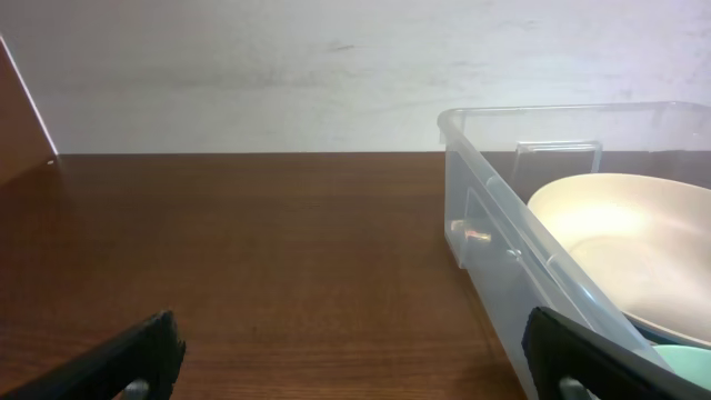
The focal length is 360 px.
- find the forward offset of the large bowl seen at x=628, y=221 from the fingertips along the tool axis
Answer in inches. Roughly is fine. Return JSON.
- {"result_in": 9}
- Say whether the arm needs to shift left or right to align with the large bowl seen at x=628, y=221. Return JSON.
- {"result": "right"}
